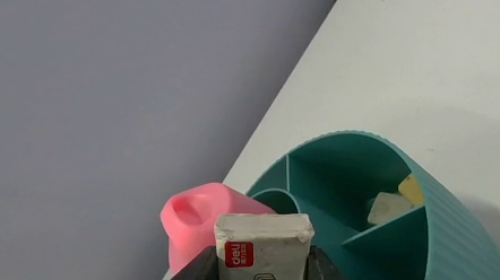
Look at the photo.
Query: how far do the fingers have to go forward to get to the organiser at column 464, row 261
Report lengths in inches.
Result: 0.5 in
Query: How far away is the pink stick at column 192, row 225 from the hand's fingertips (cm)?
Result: 3.3 cm
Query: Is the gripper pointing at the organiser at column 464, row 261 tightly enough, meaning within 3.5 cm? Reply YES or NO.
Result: NO
